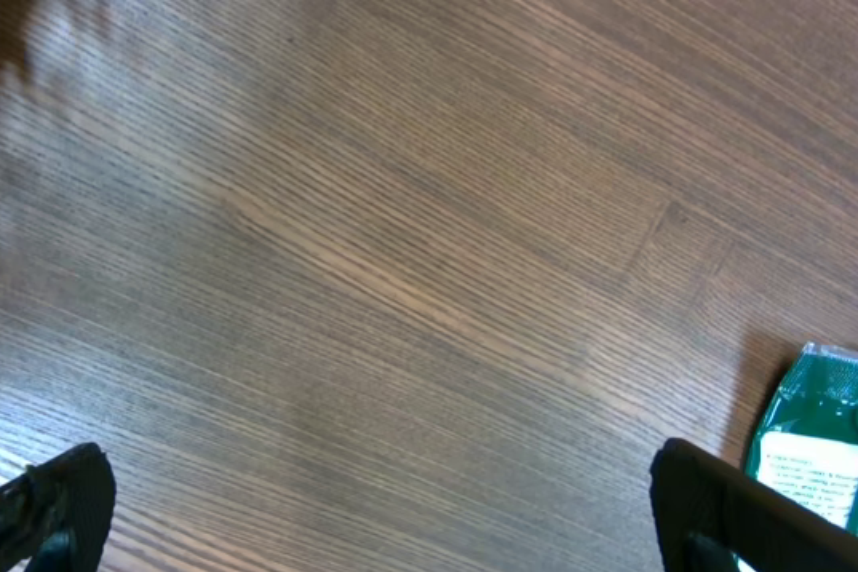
remaining stroke from the fingertips to the packet @ 820,456 ... 11.5cm.
TCP lateral offset to the packet @ 820,456 ... Right: 20.9cm.
